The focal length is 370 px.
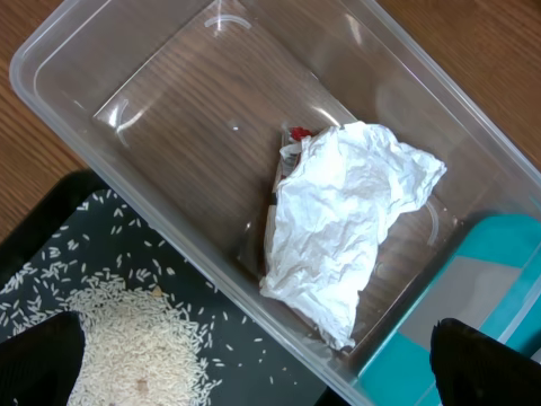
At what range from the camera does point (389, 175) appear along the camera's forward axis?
0.955ft

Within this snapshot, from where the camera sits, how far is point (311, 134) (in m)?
0.306

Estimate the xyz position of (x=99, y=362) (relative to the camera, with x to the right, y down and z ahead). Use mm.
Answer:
(-129, 120, 270)

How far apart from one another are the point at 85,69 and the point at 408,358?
0.337m

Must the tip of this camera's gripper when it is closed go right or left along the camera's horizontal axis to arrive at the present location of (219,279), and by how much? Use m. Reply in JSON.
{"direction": "left", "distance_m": 0.025}

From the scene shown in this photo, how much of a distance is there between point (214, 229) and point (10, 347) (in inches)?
9.06

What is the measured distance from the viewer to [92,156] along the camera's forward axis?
0.193m

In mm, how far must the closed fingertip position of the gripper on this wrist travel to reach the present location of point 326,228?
170

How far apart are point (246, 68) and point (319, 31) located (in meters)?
0.069

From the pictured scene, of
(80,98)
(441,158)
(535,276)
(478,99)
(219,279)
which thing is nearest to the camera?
(219,279)

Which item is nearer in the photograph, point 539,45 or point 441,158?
point 441,158

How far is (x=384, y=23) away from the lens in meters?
0.227

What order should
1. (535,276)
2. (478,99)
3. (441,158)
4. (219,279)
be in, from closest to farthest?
1. (219,279)
2. (535,276)
3. (441,158)
4. (478,99)

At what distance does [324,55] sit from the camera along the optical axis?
296 mm

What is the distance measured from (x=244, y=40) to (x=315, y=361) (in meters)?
0.254

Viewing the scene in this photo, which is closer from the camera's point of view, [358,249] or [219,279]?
[219,279]

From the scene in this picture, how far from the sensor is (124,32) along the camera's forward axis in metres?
0.242

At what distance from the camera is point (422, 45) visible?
343 mm

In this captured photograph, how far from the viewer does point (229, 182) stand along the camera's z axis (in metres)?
0.302

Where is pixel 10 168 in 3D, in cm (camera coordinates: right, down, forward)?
(-20.0, -2.6, 27.4)

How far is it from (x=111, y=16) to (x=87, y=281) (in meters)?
0.188

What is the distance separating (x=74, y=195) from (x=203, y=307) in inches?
5.16

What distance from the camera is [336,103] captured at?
1.048ft

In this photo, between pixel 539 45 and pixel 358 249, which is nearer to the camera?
pixel 358 249

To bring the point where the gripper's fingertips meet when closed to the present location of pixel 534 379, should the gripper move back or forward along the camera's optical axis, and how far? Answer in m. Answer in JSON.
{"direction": "back", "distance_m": 0.031}

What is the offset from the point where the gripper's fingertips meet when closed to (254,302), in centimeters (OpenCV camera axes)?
(-0.5, 2.3, 11.3)

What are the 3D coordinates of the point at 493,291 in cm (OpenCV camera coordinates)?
(14.9, 5.9, 24.8)
